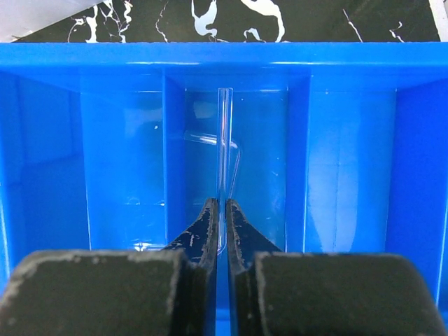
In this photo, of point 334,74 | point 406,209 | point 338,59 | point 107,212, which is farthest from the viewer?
point 107,212

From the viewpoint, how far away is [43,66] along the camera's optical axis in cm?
13.3

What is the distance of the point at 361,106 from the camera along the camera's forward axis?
0.678ft

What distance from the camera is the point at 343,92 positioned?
0.205 meters

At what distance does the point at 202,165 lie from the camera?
0.707 feet

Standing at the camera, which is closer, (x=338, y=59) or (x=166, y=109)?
(x=338, y=59)

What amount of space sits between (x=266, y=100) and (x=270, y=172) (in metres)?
0.055

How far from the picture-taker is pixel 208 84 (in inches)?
7.12

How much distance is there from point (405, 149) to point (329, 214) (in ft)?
0.239

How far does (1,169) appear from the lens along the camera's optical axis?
14.0 centimetres

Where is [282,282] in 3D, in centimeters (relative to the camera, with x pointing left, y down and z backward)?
(-0.7, 1.4, -3.5)

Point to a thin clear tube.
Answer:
(224, 140)

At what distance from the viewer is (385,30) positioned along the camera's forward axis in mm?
205

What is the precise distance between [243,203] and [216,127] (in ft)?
0.208

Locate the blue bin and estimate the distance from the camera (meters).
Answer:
(349, 52), 0.126 meters

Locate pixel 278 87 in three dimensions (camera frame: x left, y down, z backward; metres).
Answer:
(-0.037, -0.059, -0.195)

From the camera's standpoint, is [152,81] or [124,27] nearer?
[152,81]

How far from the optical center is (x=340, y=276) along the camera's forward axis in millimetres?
32

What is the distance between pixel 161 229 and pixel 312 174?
129 mm
